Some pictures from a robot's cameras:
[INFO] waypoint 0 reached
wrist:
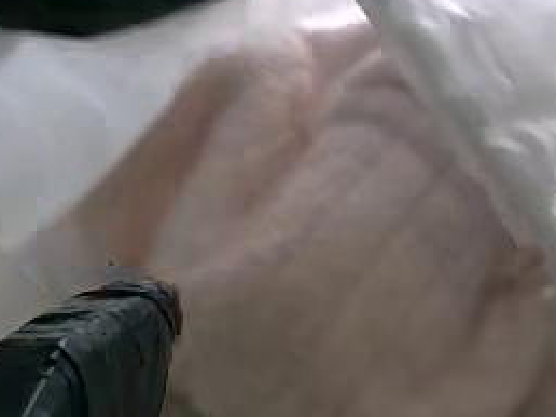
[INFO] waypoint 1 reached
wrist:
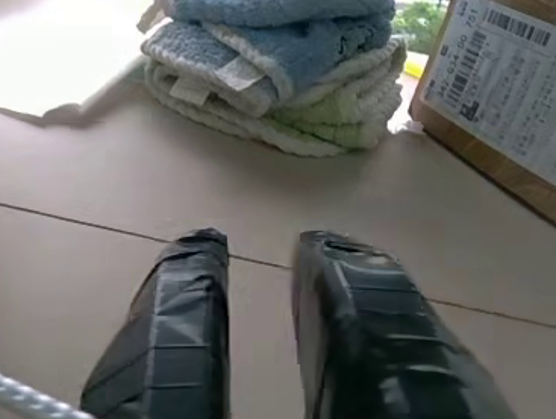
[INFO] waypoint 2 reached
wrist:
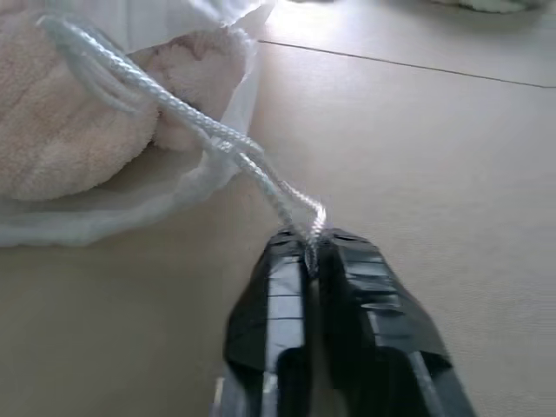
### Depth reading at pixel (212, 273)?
About 9.6 cm from the camera.

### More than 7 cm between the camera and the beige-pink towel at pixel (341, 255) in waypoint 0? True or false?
true

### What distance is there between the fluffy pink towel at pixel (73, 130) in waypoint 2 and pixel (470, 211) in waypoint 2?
About 13.0 cm apart.

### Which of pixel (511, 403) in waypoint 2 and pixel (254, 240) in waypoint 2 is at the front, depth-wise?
The nearer one is pixel (511, 403) in waypoint 2.

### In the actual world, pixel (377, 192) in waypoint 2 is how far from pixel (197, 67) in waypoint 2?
It comes to 7.7 cm.

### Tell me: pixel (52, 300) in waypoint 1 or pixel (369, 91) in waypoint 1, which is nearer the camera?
Pixel (52, 300) in waypoint 1 is closer.

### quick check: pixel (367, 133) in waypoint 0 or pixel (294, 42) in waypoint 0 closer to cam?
It looks like pixel (367, 133) in waypoint 0 is nearer.

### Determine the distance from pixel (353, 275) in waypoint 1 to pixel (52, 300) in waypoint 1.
Close to 14.0 cm.

